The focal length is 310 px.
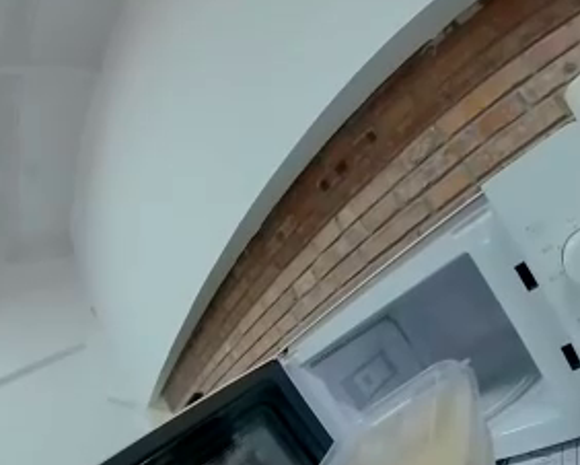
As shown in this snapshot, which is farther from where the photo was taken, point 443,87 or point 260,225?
point 260,225

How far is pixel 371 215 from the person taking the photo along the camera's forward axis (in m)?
0.829

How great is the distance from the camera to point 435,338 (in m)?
0.524

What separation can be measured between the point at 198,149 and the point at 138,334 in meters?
1.306

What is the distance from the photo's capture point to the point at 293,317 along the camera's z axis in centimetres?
110.7

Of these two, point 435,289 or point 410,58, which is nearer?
point 435,289

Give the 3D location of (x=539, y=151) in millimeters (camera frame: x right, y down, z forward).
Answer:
(151, -64, 162)

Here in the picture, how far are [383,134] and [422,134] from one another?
107 mm

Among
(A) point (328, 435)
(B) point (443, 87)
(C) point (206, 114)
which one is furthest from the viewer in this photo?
(C) point (206, 114)

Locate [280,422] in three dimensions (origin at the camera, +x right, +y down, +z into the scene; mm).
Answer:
(-26, 239, 363)

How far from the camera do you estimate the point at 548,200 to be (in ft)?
0.519

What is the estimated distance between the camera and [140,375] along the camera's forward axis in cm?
211.0

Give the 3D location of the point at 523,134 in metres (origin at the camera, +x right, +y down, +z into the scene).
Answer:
(0.453, -0.237, 0.539)

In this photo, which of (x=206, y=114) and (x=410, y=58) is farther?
(x=206, y=114)

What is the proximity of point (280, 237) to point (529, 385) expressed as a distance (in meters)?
0.911

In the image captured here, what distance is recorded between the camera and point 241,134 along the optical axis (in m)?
0.940

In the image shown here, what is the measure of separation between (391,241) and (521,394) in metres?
0.570

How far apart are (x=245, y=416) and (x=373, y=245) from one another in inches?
23.15

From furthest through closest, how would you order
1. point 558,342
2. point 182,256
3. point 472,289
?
1. point 182,256
2. point 472,289
3. point 558,342

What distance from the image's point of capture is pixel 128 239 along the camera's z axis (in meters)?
1.656

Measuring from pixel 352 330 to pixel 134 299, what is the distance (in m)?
1.728

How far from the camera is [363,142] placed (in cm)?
83.3

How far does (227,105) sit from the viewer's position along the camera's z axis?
0.977 meters
